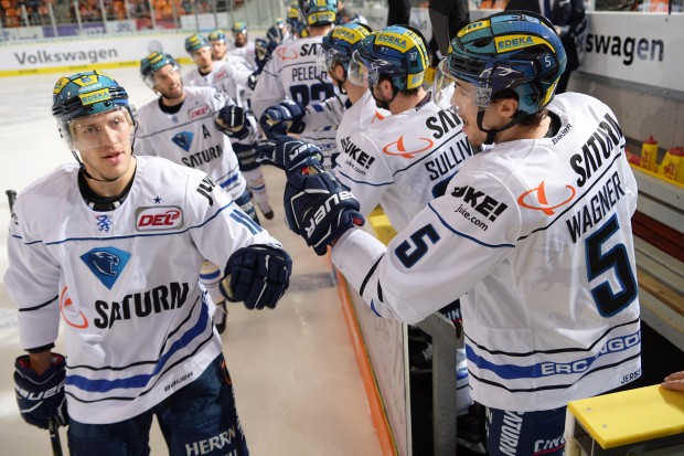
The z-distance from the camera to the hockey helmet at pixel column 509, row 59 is 1.96 m.
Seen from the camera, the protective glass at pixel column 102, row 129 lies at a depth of 2.36 m.
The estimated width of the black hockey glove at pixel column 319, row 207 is 0.20 m.
